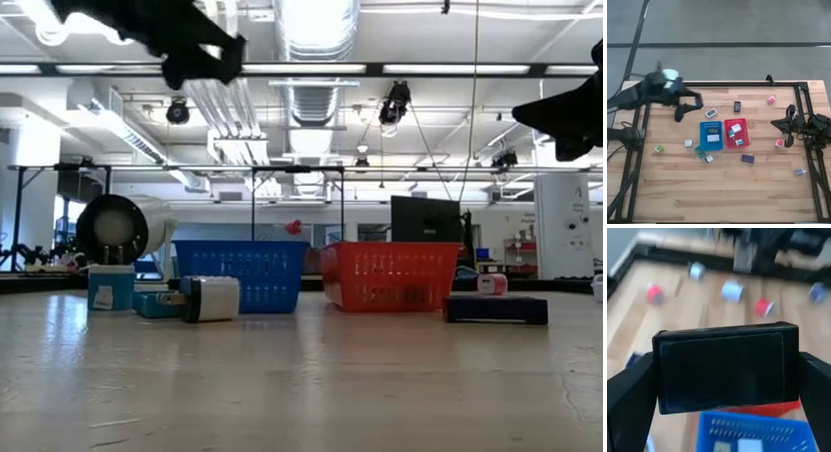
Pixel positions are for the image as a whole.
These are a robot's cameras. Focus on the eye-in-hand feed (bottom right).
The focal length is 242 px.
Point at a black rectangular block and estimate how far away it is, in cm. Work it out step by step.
Pixel: (725, 369)
Edge pixels: (724, 327), (731, 406)
Size in the image = sqrt((731 - 724)^2 + (406 - 327)^2) = 79 px
Real size ≈ 3.3 cm
Distance = focal length * real size / size in the image = 242 * 3.3 / 79 = 10.1 cm
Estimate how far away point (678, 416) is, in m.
0.381
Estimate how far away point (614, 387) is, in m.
0.071
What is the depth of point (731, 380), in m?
0.097
